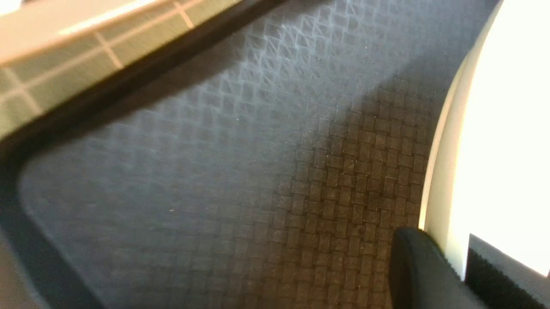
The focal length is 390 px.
Give me the range from the camera to the tray floor seen at (x=258, y=171).
a: 56.7 cm
b: 35.6 cm
c: 22.4 cm
d: 14.1 cm
Answer: c
Depth to the surface at (x=50, y=151), please.
a: 34.3 cm
b: 19.0 cm
c: 61.8 cm
Answer: b
Can you measure the tray floor seen at (x=258, y=171) to the surface at (x=130, y=291)?
a: 33.8 cm
b: 17.6 cm
c: 65.1 cm
d: 9.1 cm
Answer: d
Estimate the true distance between the surface at (x=196, y=88) and the surface at (x=436, y=258).
a: 25.1 cm
b: 15.6 cm
Answer: b
How far is the surface at (x=158, y=105) from where the picture was taken?
a: 20.7 cm
b: 29.2 cm
c: 41.2 cm
d: 14.6 cm
Answer: a
Checking: how far is the surface at (x=130, y=291) from my camera right now?
a: 38.7 cm
b: 19.9 cm
Answer: b
is the surface at (x=436, y=258) more distant from the lens than the surface at (x=146, y=215)
a: No
b: Yes
Answer: a
